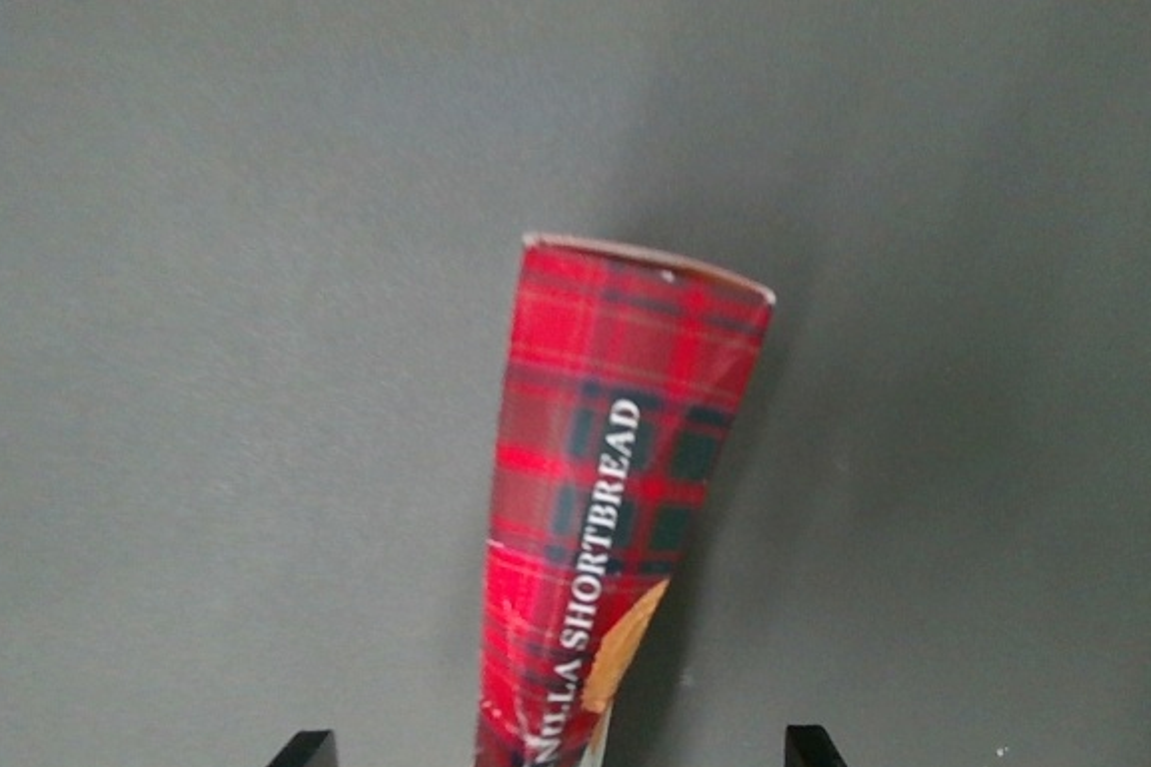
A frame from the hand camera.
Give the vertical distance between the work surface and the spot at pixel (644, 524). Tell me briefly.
It's 4.3 in up.
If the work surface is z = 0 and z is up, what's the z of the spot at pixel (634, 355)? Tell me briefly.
Its height is 4.4 in.
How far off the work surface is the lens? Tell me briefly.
The camera is at 8.9 in.
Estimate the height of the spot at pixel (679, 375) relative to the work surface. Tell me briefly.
It's 4.3 in up.
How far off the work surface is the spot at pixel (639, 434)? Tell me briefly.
It's 4.3 in up.
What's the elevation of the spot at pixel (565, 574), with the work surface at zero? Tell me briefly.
Its height is 4.3 in.
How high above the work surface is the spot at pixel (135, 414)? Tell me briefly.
Its height is 0.0 in.
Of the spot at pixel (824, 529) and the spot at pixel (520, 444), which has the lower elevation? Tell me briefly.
The spot at pixel (824, 529) is lower.
